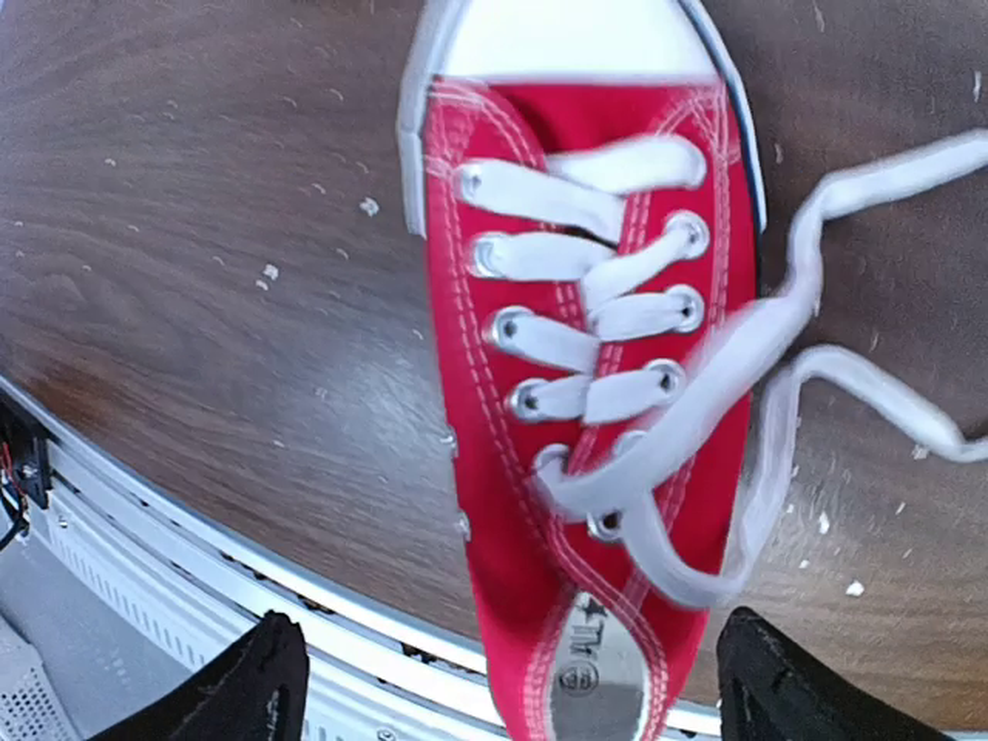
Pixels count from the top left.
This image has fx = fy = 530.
<question>left or right of the jaws: the shoe at (584, 199)</question>
<answer>Right.</answer>
<question>Along the viewing direction, how far away is the shoe at (584, 199) in cm? Round it.</question>
<answer>About 11 cm.</answer>
<question>Does the direction the gripper faces take it within 4.8 cm of the white rubber toe cap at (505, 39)? Answer yes or no.</question>
<answer>No.</answer>
<question>How much more forward travel do the fingers need to be level with the white rubber toe cap in cm? Round it.</question>
<answer>About 6 cm.</answer>
